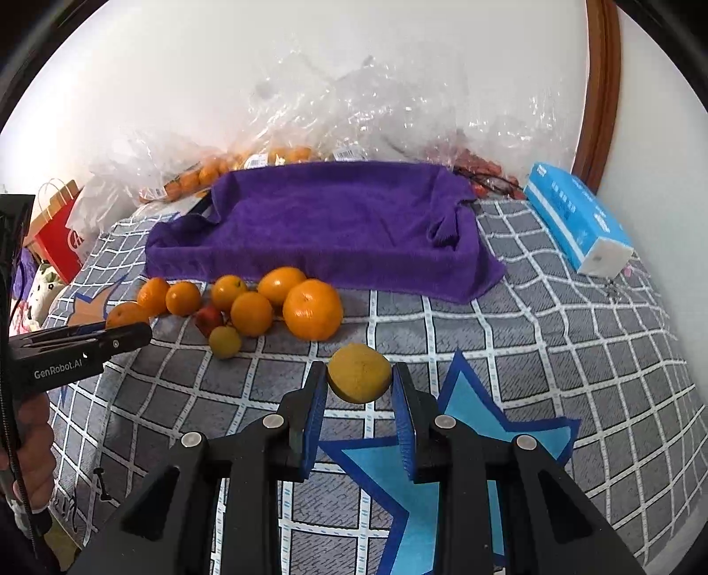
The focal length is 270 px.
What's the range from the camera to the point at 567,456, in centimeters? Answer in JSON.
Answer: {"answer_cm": 11.3}
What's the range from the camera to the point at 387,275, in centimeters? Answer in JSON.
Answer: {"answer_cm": 21.5}
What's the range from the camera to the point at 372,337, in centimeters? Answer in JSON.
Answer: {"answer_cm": 19.5}
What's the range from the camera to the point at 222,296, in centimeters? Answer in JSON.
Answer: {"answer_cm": 20.3}
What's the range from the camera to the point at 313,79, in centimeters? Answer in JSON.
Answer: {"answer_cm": 32.6}
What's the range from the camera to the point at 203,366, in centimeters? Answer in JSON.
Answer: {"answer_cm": 18.1}
